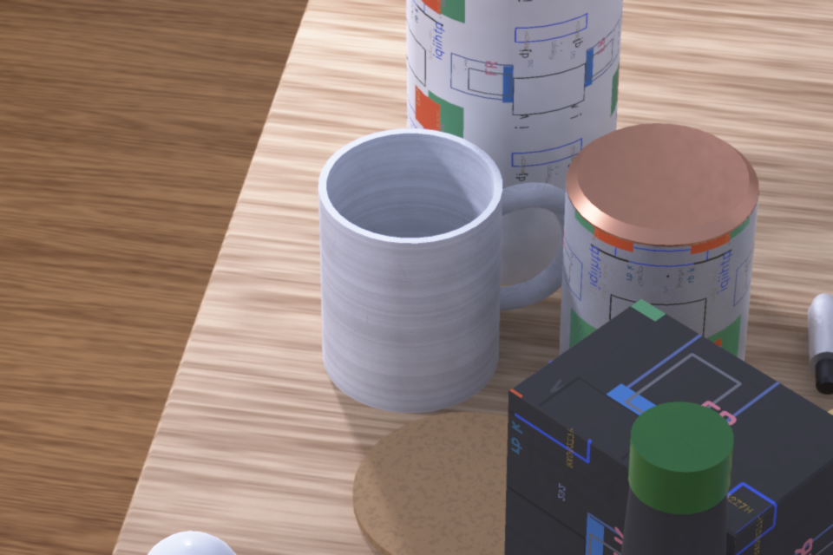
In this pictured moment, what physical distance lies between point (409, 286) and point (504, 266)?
10.5 centimetres

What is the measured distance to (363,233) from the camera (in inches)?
47.86

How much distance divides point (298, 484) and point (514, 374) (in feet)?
0.35

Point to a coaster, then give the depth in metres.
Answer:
(436, 486), 1.230 metres

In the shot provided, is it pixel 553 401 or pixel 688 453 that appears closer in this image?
pixel 688 453

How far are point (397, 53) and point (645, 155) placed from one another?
26.3 cm

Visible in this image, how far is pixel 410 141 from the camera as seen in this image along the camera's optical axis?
126.7 centimetres

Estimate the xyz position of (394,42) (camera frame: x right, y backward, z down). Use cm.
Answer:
(-1.0, -146.2, -10.9)

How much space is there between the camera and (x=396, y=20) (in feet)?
4.84

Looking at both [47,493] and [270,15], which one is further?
[270,15]

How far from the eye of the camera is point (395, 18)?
147.7cm

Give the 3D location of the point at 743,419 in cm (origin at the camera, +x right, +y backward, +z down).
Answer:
(10.6, -102.1, 4.6)

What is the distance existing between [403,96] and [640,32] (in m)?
0.12

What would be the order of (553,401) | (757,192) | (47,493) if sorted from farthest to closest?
(47,493)
(757,192)
(553,401)

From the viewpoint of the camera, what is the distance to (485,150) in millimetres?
1285

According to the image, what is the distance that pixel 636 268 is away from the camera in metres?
1.19

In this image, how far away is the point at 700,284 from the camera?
1.20 m

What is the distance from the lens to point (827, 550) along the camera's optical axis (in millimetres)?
1035
